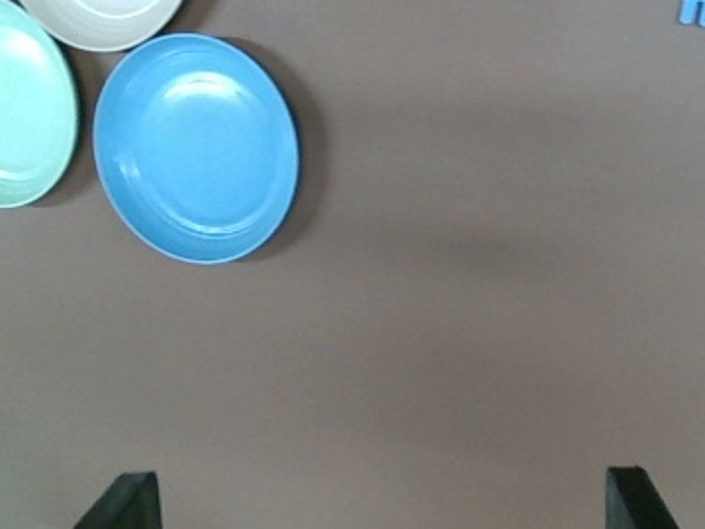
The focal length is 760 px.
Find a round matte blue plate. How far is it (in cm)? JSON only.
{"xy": [198, 153], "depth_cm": 66.7}
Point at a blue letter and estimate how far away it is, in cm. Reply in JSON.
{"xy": [702, 6], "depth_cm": 53.2}
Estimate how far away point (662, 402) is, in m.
0.600
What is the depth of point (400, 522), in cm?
69.3
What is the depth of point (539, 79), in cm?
57.5
